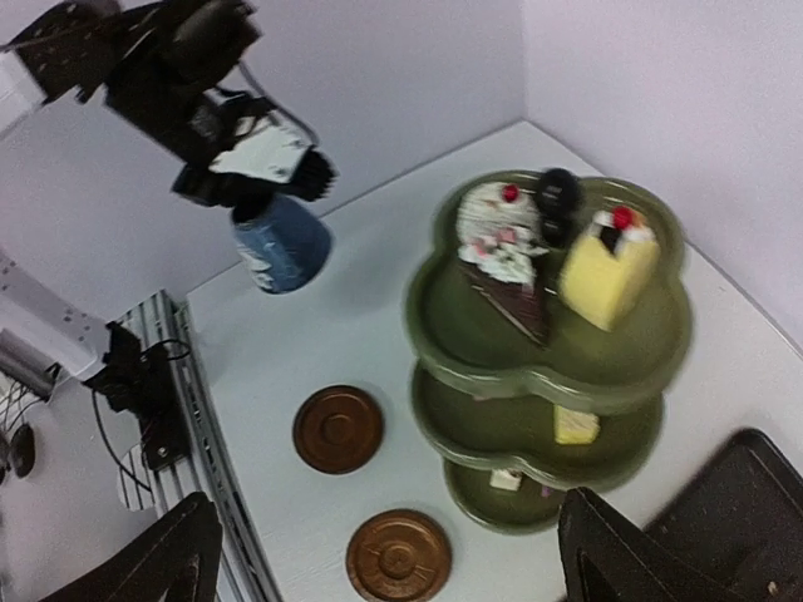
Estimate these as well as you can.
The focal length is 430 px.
I'm aiming for the chocolate slice at <502, 258>: left or right from here?
[A] right
[B] left
A
What's the left-right separation from the fingertips to the yellow cake at <610, 265>?
[A] left 0.117 m
[B] right 0.117 m
B
Depth estimate for the olive three-tier stand at <464, 336>, please.
[A] 0.060 m
[B] 0.097 m
[C] 0.255 m
[D] 0.157 m
C
in the cam frame, jaws up or down toward the yellow cake at <610, 265>
[A] up
[B] down
A
What's the forward offset of the yellow cake at <610, 265> from the fingertips along the tool axis?
[A] 0.035 m
[B] 0.133 m
[C] 0.018 m
[D] 0.069 m
B
